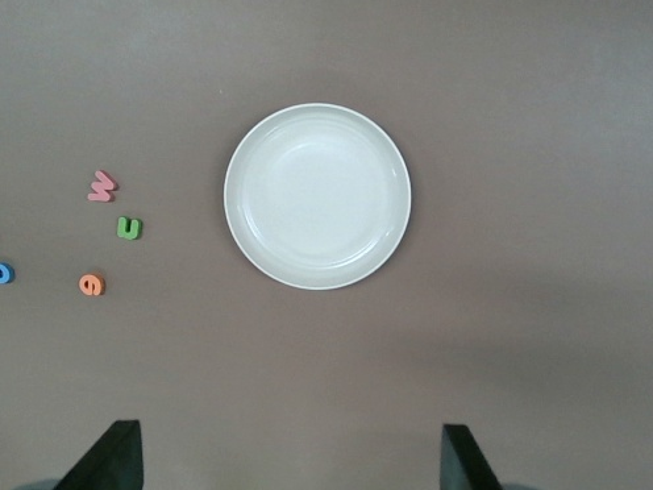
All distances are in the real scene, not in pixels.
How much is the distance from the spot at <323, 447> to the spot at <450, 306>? 24.0 cm
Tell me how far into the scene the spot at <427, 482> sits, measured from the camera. 64.0 cm
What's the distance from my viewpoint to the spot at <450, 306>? 58.5 cm
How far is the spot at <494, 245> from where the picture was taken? 56.8 cm
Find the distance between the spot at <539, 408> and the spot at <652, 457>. 15.8 cm
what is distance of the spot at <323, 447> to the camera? 63.5 cm
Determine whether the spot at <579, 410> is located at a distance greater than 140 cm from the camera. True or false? False
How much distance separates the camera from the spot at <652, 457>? 61.5 cm
